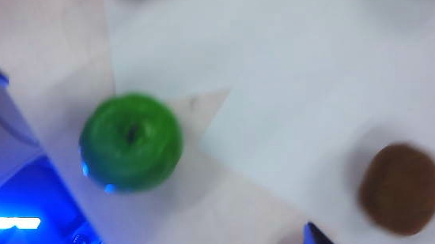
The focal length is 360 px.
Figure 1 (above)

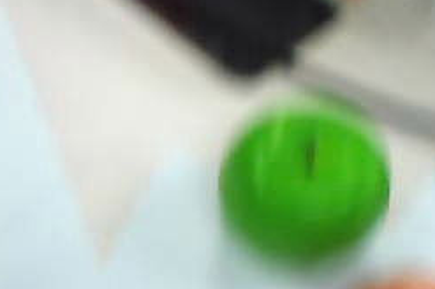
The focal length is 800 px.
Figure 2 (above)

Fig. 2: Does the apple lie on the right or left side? right
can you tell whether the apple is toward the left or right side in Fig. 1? left
